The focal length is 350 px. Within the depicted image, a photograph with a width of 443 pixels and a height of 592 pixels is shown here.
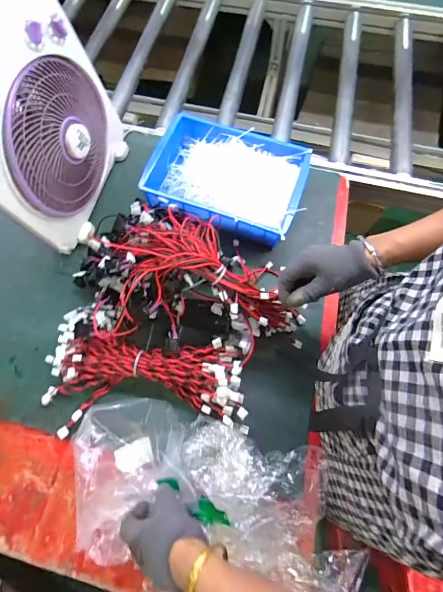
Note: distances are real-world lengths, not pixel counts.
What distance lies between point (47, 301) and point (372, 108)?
1669mm

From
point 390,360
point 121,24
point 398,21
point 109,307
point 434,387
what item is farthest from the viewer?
point 121,24

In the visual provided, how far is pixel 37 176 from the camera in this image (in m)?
0.51

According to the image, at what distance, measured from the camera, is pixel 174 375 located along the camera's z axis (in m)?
0.59

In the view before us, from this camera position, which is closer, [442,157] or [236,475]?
[236,475]

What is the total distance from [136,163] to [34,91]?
10.66 inches

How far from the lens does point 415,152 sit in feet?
3.59

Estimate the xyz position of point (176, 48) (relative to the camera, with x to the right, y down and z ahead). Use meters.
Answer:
(-0.247, -1.348, 1.640)

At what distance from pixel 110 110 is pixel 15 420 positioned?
0.61m

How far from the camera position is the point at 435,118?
1.69 metres

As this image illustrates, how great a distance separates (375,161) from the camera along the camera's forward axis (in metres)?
1.06

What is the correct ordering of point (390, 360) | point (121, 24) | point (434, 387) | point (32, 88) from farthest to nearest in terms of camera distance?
point (121, 24) > point (32, 88) > point (390, 360) > point (434, 387)

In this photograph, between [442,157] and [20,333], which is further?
[442,157]

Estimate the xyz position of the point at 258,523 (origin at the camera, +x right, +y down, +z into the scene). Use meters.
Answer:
(0.049, 0.285, 0.532)

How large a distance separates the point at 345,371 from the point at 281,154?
17.40 inches

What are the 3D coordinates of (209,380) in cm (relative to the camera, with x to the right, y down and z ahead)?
(-2.0, 12.1, 58.9)

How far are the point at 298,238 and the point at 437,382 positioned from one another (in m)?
0.46

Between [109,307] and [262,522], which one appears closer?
[262,522]

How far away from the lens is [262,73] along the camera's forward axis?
1844 mm

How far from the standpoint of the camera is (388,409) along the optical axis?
1.018 ft

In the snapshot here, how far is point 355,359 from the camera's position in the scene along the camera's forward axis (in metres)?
0.43

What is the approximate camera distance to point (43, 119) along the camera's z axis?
1.610 feet

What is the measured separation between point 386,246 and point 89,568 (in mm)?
613
